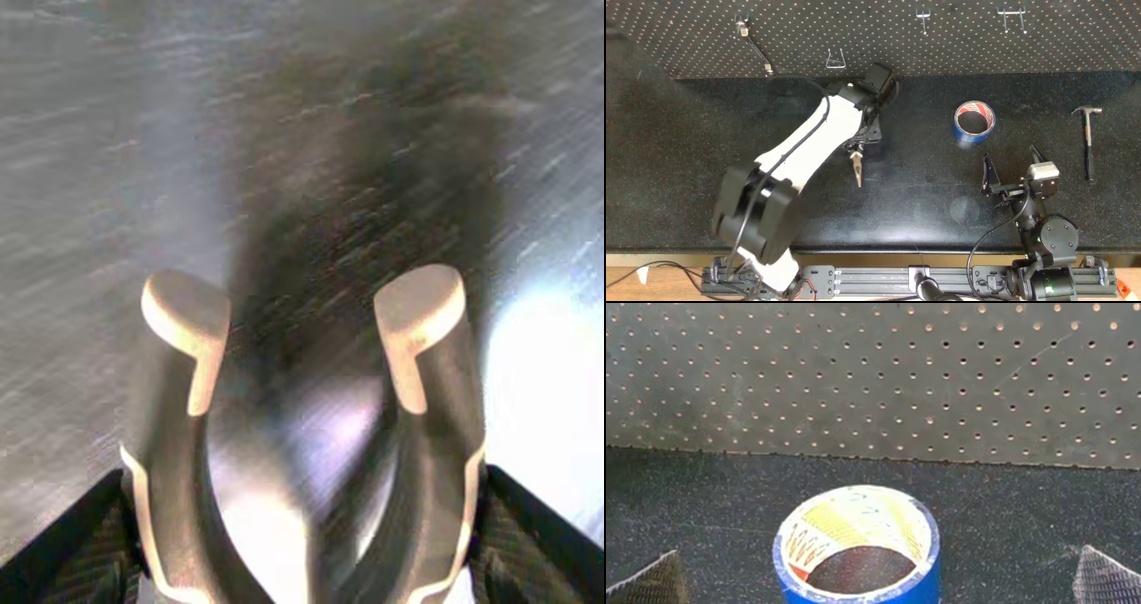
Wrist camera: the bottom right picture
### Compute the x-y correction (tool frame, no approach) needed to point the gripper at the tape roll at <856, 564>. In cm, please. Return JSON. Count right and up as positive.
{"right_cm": -1.9, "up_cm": -14.7}

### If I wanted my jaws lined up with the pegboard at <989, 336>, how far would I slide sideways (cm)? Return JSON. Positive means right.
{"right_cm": 7.5}

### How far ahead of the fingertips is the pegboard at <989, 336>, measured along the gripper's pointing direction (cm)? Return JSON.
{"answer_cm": 24.1}

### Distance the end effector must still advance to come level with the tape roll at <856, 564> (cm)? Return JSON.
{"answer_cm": 13.7}

